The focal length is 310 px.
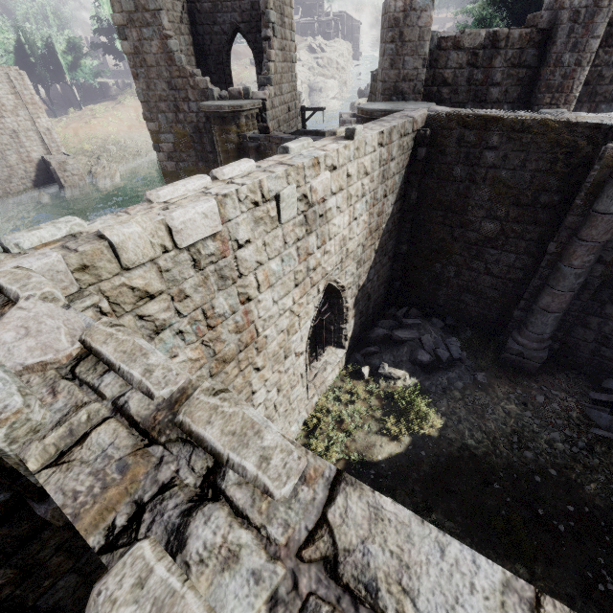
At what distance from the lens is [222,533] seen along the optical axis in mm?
949

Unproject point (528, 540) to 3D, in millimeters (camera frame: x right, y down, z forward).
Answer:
(4499, 4752, 6219)

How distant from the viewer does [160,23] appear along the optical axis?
39.4ft

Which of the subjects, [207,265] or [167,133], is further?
[167,133]

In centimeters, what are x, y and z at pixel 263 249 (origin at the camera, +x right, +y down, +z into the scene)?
(-62, -83, 447)

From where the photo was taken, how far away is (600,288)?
7.82 m

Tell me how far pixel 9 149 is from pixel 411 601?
42.4m

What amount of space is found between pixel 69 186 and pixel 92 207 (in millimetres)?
3955

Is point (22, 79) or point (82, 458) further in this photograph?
point (22, 79)

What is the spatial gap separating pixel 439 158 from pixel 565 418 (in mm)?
7742

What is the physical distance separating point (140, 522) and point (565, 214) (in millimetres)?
9807

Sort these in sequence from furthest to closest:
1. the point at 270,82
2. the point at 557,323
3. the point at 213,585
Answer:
the point at 270,82
the point at 557,323
the point at 213,585

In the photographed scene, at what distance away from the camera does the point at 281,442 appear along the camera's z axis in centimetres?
115

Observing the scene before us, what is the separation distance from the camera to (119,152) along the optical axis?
3653 cm

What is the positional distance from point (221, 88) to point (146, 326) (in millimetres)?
19680

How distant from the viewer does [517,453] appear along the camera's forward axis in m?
7.60

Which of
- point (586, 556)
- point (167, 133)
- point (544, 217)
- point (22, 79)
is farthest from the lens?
point (22, 79)

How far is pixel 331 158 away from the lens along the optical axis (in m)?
5.19

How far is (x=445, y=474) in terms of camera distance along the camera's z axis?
24.1 ft

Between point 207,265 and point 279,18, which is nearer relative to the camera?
point 207,265

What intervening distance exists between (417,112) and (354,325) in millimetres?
5804

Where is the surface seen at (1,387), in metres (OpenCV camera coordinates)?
(-1.24, 0.33, 1.25)

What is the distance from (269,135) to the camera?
40.6 ft
